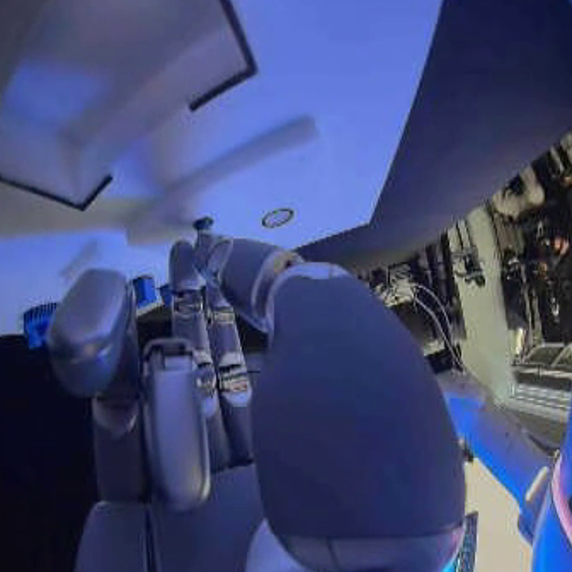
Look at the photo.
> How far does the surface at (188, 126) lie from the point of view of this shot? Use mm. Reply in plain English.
The surface at (188, 126) sits 73 mm from the camera.
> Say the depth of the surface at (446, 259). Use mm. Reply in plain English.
The distance between the lens and the surface at (446, 259) is 549 mm.
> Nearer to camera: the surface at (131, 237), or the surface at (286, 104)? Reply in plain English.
Of the surface at (131, 237) and the surface at (286, 104), the camera is closer to the surface at (286, 104).
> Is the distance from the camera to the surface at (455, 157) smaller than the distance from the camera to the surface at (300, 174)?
nope
